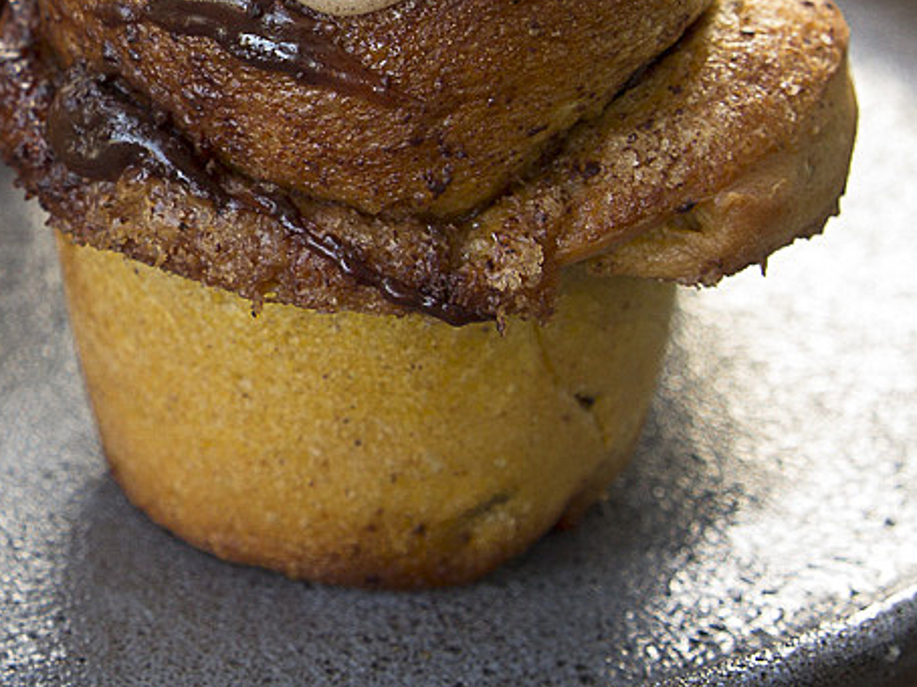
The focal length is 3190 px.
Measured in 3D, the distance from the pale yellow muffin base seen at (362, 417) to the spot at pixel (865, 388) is 3 inches.
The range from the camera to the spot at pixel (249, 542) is 13 inches.
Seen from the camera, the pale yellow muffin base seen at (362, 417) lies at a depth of 12 inches.
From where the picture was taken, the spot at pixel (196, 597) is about 13 inches away.
